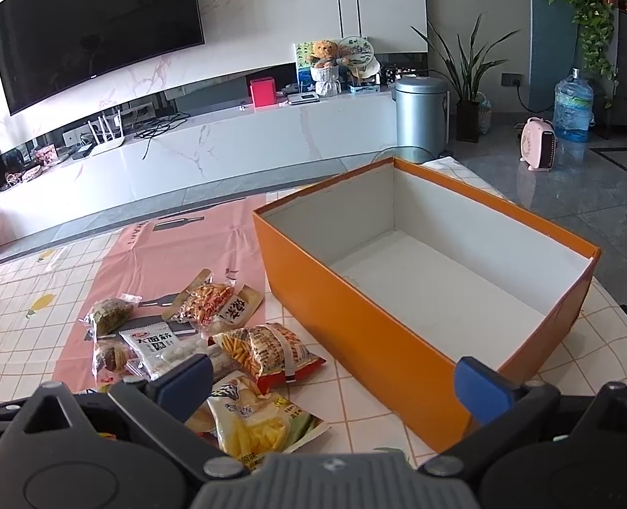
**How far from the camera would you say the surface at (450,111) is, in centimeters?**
193.9 centimeters

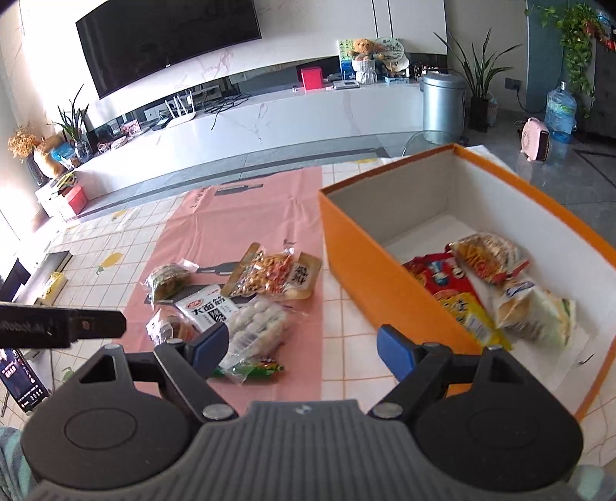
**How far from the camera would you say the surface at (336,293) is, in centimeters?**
33.4 centimeters

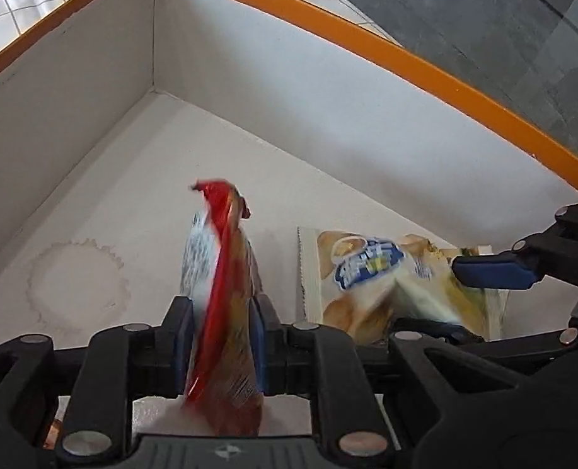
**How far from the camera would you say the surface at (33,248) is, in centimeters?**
22.9 centimeters

